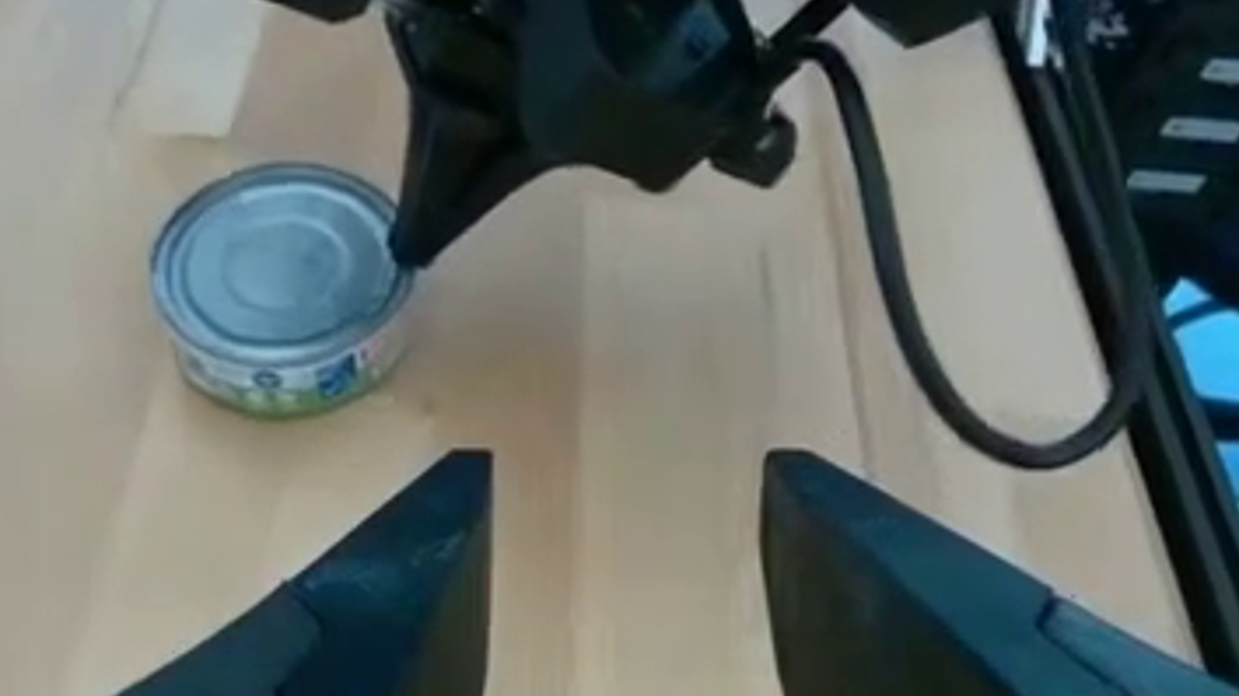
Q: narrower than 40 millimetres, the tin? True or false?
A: False
